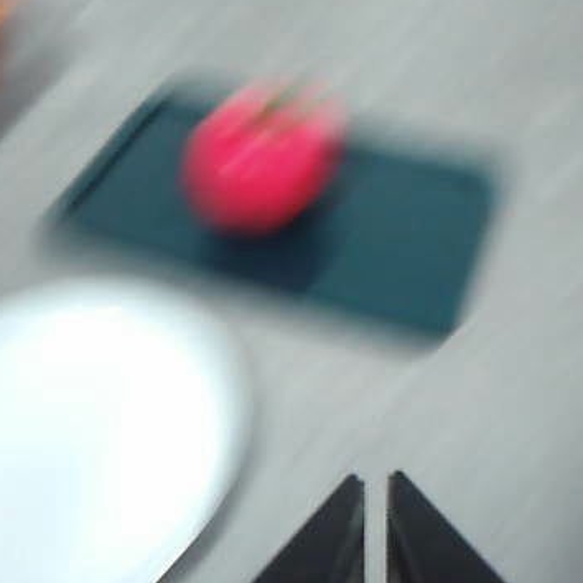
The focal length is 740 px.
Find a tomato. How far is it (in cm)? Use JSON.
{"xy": [261, 165], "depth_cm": 41.8}
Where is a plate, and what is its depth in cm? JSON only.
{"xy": [13, 471], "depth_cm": 36.4}
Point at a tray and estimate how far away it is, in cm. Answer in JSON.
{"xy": [392, 241], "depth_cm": 47.1}
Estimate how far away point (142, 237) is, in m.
0.464
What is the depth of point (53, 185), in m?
0.498
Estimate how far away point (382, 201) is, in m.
0.495
